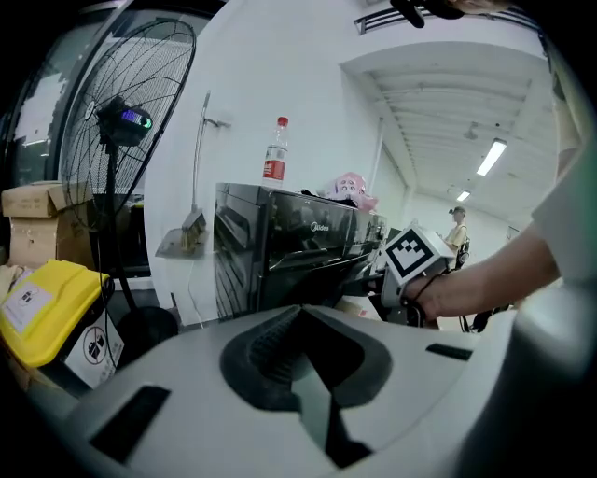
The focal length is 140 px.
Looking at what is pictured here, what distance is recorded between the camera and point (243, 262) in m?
0.261

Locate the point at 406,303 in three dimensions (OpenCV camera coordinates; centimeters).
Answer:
(15.3, 9.3, 16.3)

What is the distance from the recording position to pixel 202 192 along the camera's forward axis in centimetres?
67.6

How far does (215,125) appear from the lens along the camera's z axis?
58.6cm

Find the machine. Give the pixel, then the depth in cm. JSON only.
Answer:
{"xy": [279, 243], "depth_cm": 21.3}

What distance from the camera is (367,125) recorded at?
1464 millimetres

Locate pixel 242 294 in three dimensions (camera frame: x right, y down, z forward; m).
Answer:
(-0.124, 0.122, 0.283)

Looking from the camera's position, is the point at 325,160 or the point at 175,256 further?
the point at 325,160

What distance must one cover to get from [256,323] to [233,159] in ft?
2.986

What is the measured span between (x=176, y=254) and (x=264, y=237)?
0.616 metres

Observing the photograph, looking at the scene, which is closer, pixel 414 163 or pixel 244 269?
pixel 244 269

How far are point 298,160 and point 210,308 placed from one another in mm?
1202

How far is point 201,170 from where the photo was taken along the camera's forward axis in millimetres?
632

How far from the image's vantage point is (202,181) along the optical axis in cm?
65.6

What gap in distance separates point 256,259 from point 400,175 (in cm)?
463.1

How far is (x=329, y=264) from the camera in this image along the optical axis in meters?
0.319

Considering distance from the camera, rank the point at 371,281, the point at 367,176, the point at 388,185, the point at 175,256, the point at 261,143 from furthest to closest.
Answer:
the point at 388,185
the point at 367,176
the point at 261,143
the point at 175,256
the point at 371,281

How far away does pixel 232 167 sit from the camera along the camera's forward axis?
0.737 meters
